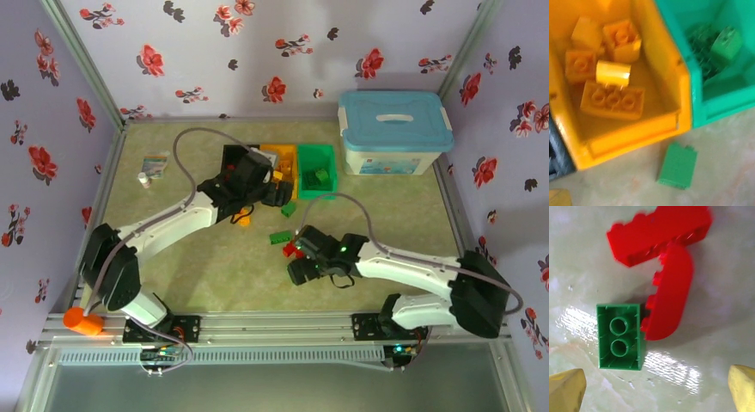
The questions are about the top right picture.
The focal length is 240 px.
Weighing the orange bin at (627, 142) against the green bin at (737, 96), the one closer to the hand is the orange bin.
The arm's lateral step to align the jaws with the loose green brick at (677, 165) is 0.4 centimeters to the right.
In the pointing direction, the distance still to close between the jaws and the loose green brick at (677, 165) is 11.7 centimeters.
